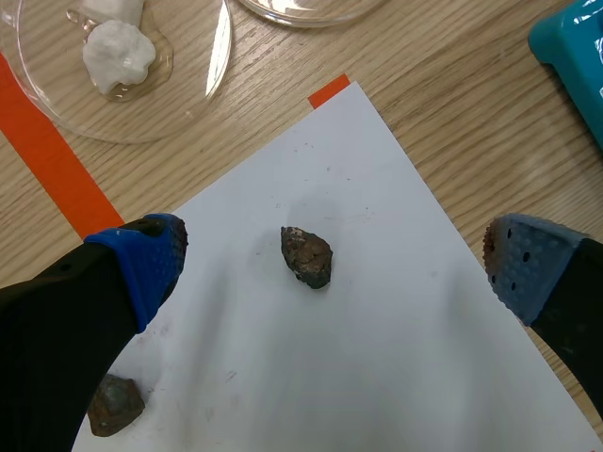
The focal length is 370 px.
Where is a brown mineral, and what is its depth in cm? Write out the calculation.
Location: (308, 254)
Edge pixels: (285, 258), (331, 258)
Apparent span = 331 - 285 = 46 px
Real span: about 1.8 cm
Distance from the camera = focal length * real span / apparent span = 370 * 1.8 / 46 = 14.5 cm
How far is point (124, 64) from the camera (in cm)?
14.5
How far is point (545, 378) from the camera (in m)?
0.165
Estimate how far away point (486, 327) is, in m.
0.164
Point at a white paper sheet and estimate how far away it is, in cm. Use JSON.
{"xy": [399, 358], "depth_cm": 16.5}
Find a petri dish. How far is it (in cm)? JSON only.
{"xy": [42, 32], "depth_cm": 15.6}
